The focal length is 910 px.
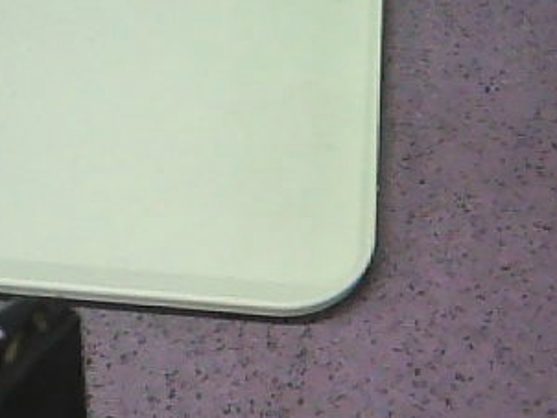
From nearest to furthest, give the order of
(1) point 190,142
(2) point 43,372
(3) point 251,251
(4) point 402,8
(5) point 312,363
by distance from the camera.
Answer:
(2) point 43,372, (5) point 312,363, (3) point 251,251, (1) point 190,142, (4) point 402,8

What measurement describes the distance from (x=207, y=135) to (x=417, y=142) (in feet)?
0.301

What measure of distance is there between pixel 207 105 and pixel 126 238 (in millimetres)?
78

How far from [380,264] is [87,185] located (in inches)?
4.81

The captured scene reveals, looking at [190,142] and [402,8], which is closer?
[190,142]

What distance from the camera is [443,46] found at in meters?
0.436

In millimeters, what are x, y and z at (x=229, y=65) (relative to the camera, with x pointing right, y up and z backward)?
(-23, 67, -420)

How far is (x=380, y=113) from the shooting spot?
406 mm

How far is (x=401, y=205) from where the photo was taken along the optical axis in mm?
373

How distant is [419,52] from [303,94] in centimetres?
6.7

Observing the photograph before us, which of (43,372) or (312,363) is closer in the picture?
(43,372)

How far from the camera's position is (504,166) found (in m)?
0.387

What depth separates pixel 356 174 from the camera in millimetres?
379

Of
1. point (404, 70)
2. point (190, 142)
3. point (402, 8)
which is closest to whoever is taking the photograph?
point (190, 142)

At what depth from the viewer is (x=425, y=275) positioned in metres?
0.352

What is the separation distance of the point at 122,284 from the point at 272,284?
55 mm

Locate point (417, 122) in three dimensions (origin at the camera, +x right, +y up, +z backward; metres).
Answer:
(0.062, 0.039, -0.403)

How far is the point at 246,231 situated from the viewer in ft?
1.182

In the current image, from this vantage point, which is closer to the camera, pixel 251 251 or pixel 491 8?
pixel 251 251

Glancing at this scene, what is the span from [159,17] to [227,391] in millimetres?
200

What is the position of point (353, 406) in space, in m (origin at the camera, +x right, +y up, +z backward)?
(0.026, -0.066, -0.318)

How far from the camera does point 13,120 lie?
39.4 cm

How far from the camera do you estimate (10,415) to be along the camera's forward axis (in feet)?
0.325
